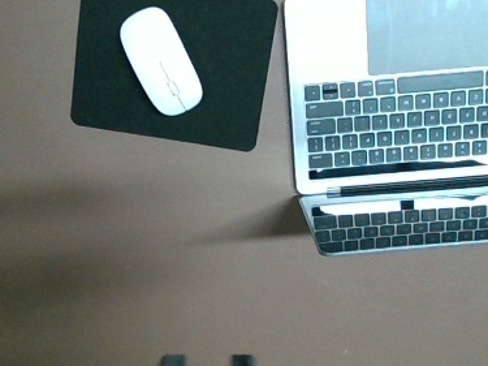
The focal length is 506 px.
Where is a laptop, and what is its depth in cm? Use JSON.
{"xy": [432, 73], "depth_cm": 53.5}
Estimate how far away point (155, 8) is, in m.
0.52
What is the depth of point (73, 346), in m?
0.62
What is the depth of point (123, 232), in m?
0.58
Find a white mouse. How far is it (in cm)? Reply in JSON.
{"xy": [159, 60], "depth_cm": 51.8}
